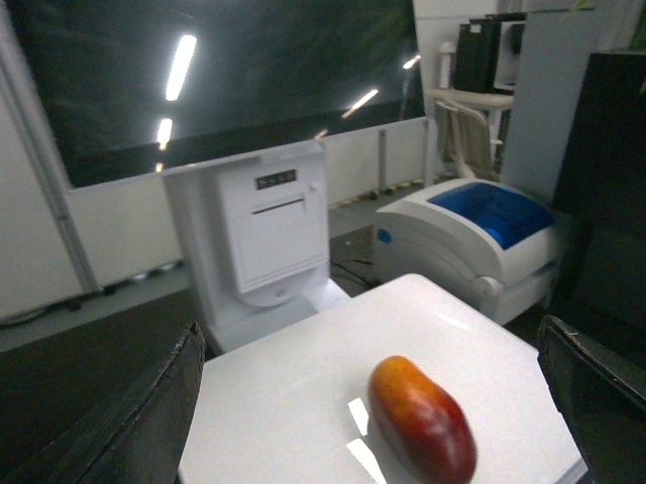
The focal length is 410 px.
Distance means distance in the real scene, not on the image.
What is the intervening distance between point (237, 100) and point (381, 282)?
1.191 feet

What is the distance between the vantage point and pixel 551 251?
579 millimetres

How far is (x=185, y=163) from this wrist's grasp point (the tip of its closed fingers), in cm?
30.5

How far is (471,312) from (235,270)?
0.922 feet

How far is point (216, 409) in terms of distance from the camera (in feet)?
1.275

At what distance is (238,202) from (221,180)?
0.099 ft

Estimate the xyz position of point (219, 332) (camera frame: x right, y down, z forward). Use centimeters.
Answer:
(-14.0, 10.1, 51.0)

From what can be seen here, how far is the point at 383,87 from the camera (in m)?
0.457

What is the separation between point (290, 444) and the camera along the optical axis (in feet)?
1.170

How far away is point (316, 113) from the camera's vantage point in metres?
0.422

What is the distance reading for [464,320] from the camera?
1.550ft

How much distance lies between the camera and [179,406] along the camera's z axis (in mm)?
86

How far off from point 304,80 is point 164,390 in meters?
0.382

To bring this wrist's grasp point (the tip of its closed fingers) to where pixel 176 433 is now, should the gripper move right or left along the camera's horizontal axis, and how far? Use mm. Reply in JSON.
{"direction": "left", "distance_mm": 41}

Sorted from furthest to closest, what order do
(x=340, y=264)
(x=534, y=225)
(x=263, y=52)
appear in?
(x=340, y=264)
(x=534, y=225)
(x=263, y=52)

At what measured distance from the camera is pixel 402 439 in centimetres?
30.5

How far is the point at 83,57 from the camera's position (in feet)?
0.981

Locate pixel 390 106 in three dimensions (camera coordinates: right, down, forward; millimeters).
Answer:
(67, -168, 469)

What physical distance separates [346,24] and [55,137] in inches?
11.45

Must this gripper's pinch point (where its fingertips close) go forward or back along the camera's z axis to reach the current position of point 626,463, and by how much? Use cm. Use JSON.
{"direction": "back", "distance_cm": 2.5}

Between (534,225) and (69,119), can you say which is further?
(534,225)

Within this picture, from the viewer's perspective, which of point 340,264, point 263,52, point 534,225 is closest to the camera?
point 263,52

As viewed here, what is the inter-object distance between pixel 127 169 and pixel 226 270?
0.178 meters

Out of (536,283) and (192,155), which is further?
(536,283)

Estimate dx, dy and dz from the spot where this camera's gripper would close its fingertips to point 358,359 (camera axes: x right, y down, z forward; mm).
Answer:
(21, 94, 339)

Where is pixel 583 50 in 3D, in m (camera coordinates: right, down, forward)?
(0.323, -0.258, 0.517)
